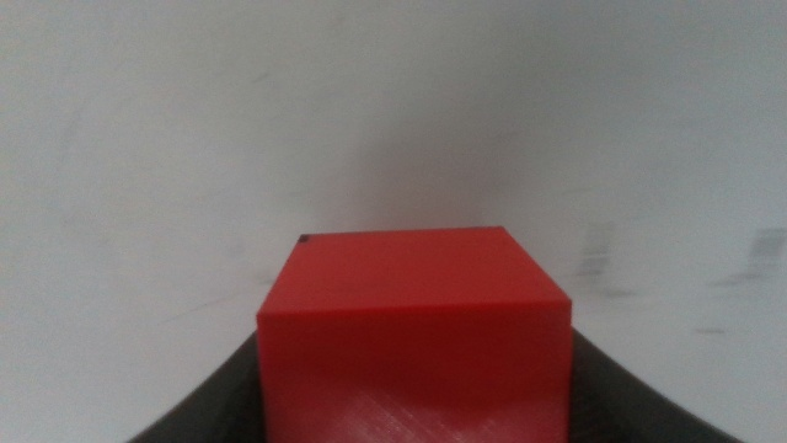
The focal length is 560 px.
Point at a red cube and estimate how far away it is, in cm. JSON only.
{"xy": [413, 319], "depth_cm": 9.6}
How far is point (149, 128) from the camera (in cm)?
15.1
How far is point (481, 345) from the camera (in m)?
0.097
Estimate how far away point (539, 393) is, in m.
0.098
